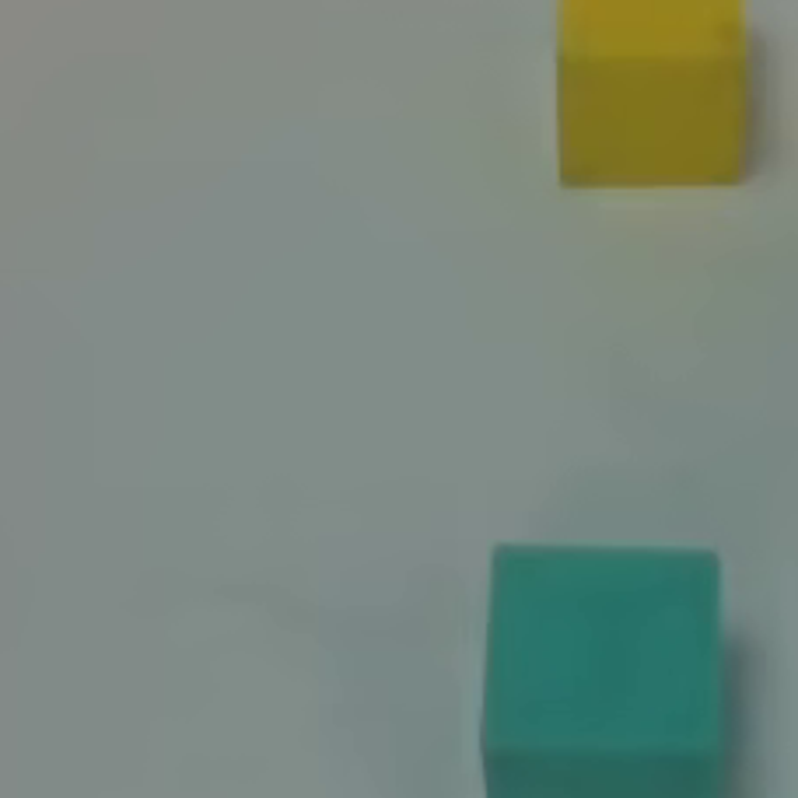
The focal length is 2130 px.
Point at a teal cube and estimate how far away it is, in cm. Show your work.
Location: (607, 691)
Endpoints: (484, 696), (729, 696)
Size in the image = 729 − 484 = 245 px
Real size ≈ 4.1 cm
Depth = focal length × real size ÷ size in the image = 2130 × 4.1 ÷ 245 = 35.6 cm
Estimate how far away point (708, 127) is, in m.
0.46
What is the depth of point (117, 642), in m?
0.41
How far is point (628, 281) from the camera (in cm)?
45.7
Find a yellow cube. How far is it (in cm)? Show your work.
Location: (656, 50)
Endpoints: (558, 57), (743, 57)
Size in the image = 743 − 558 = 185 px
Real size ≈ 3.9 cm
Depth = focal length × real size ÷ size in the image = 2130 × 3.9 ÷ 185 = 44.9 cm
